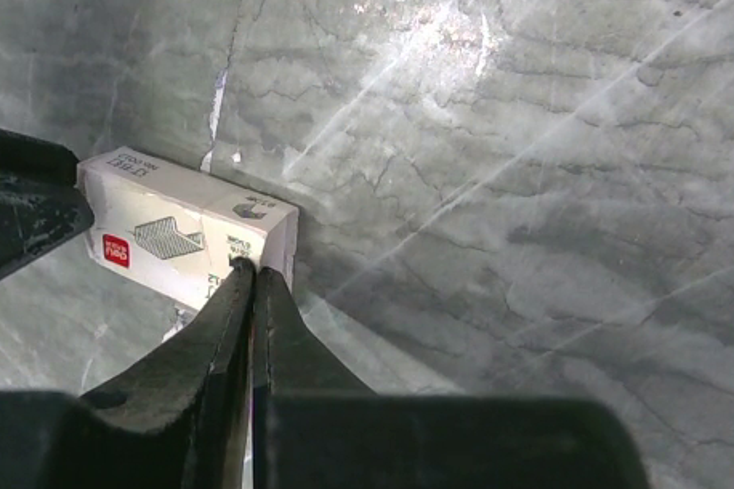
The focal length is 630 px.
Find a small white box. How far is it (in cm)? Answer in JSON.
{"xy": [169, 228], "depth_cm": 15.4}
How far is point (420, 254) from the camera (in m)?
0.135
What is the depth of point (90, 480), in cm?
3.6
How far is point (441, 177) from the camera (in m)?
0.125
